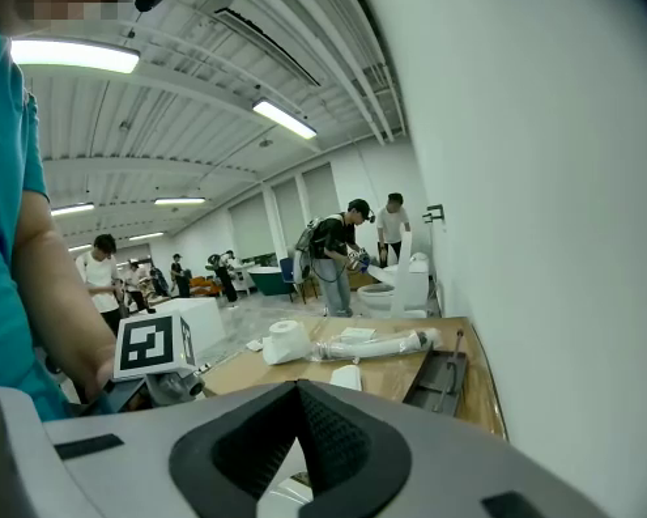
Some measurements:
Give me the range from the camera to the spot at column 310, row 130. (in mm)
about 2636 millimetres
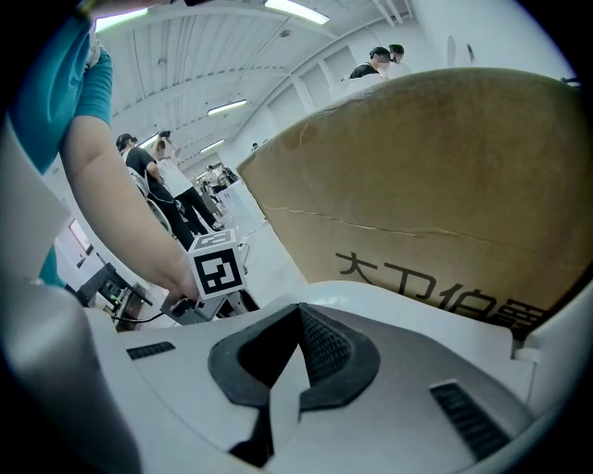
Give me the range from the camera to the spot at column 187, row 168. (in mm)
about 4530 millimetres
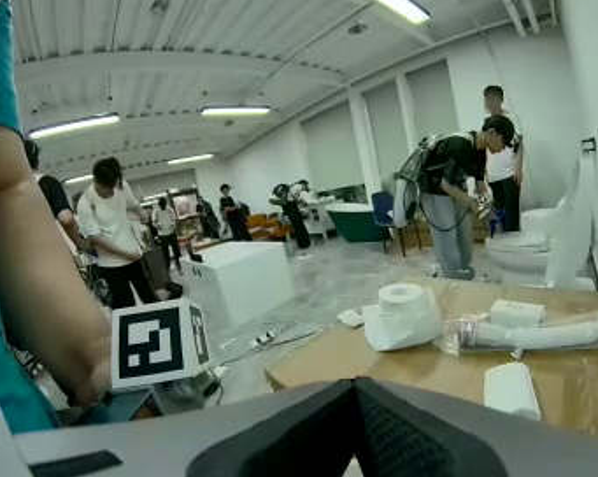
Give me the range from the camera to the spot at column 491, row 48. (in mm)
about 2438 millimetres
